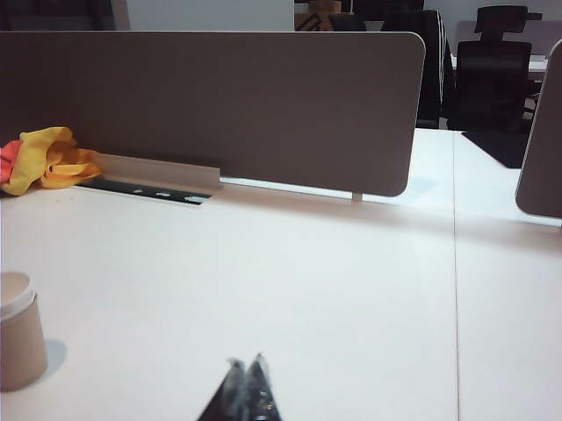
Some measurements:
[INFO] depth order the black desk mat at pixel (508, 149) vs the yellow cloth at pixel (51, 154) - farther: The black desk mat.
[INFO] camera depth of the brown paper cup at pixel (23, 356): 42 cm.
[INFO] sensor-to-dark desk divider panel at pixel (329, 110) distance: 80 cm.
